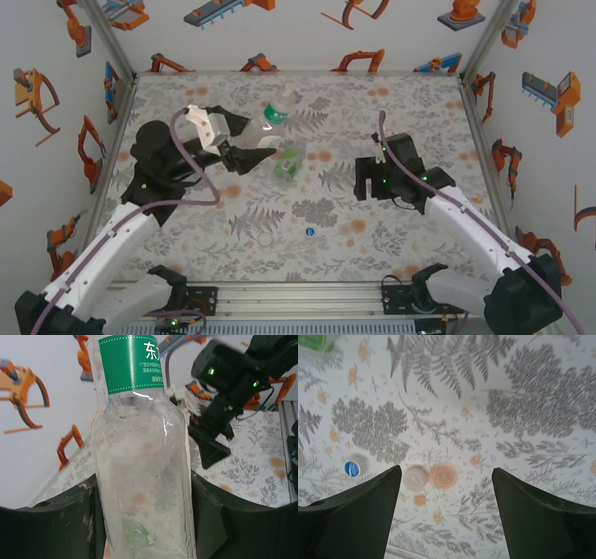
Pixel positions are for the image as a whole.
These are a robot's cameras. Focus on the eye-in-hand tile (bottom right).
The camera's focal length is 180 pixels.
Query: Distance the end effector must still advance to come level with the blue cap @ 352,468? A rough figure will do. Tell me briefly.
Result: About 7 cm, forward only.
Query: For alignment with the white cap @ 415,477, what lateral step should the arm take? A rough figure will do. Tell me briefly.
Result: 5 cm to the left, roughly.
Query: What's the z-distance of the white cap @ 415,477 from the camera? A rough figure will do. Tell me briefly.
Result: Estimated at 26 cm.
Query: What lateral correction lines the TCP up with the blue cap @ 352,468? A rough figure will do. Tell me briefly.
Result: For the blue cap @ 352,468: 14 cm to the left.
